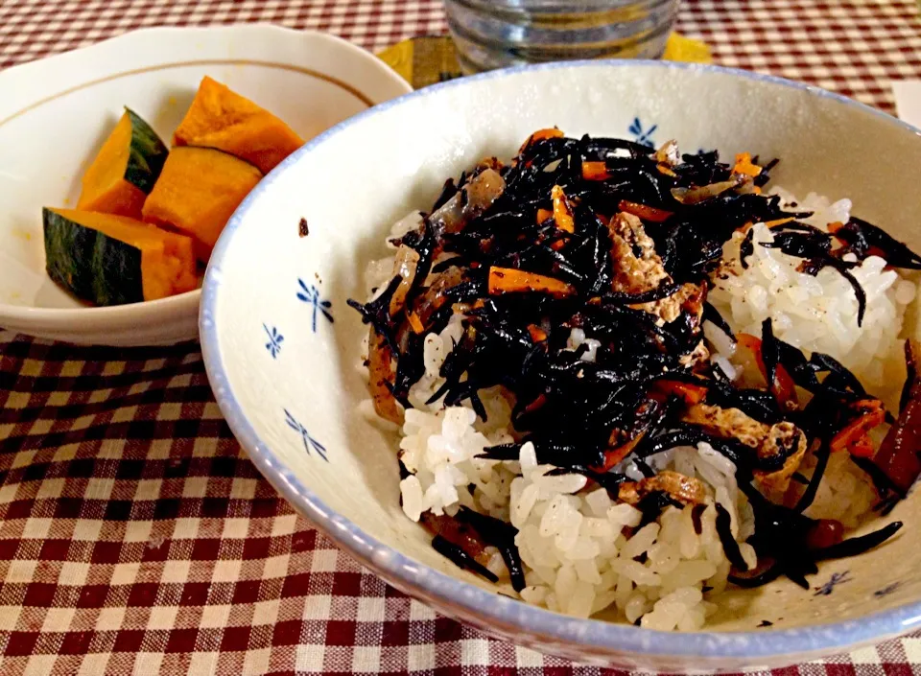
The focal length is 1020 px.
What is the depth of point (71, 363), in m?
0.274
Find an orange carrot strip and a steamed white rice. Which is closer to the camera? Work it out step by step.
Orange carrot strip: pixel (526, 283), depth: about 21.5 cm
Steamed white rice: pixel (604, 529), depth: about 19.3 cm
Depths: 19.3 < 21.5
Closer: steamed white rice
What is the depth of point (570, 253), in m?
0.222
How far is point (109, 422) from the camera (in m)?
0.255
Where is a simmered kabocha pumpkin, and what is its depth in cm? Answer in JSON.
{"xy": [115, 257], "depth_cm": 25.9}
